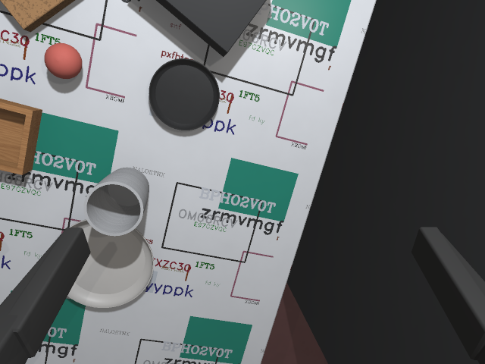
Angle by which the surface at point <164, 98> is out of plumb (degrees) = 90°
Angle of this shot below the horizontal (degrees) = 73°
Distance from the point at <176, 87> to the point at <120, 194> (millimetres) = 162 mm
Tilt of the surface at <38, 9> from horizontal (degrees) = 0°
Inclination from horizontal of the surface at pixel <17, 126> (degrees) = 0°
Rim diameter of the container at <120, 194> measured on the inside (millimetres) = 57 mm
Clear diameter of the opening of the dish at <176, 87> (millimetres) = 87 mm
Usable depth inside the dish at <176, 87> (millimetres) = 10 mm
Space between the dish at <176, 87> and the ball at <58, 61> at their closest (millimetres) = 79 mm
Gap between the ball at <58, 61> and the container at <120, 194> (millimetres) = 121 mm
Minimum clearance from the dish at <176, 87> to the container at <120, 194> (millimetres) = 73 mm
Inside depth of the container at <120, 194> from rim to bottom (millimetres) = 89 mm
